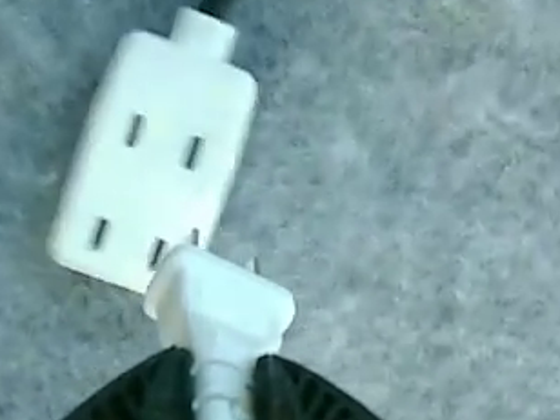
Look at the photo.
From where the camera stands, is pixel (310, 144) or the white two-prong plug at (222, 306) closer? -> the white two-prong plug at (222, 306)
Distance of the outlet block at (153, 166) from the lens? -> 168 mm
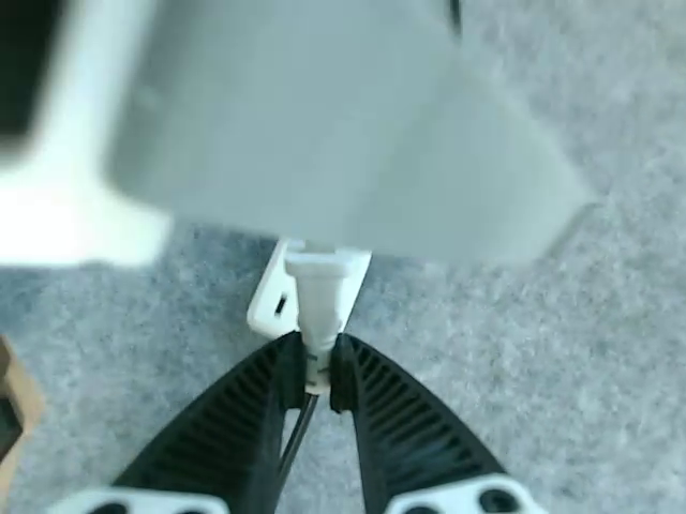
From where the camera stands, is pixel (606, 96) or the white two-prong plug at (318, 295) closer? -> the white two-prong plug at (318, 295)
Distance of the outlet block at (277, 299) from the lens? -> 160 mm
